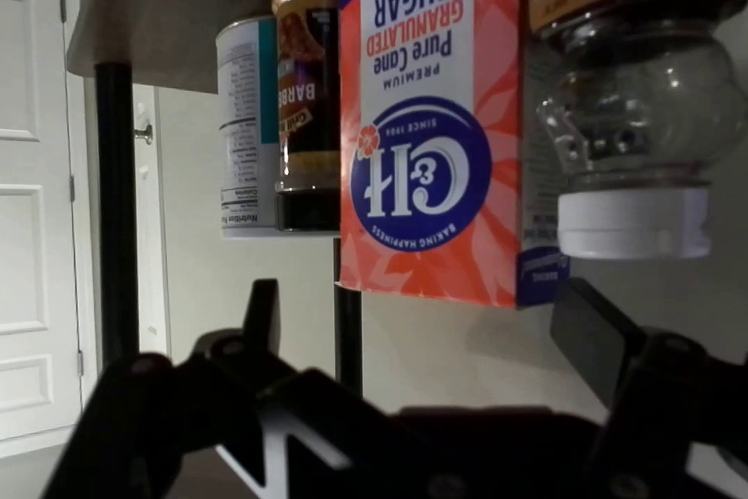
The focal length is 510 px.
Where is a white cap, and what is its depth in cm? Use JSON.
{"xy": [622, 224], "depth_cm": 13.8}
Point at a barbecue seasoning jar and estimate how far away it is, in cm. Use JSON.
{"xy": [308, 186], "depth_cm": 26.6}
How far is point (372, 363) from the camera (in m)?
0.753
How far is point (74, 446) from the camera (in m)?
0.085
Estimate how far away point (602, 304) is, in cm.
13.9
